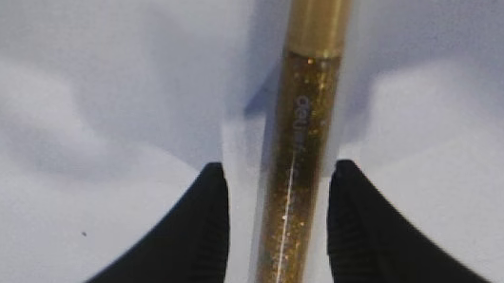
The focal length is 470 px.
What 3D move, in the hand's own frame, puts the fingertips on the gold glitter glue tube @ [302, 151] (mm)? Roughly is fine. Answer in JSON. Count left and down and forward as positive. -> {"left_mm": -7, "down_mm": -6, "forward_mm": 2}
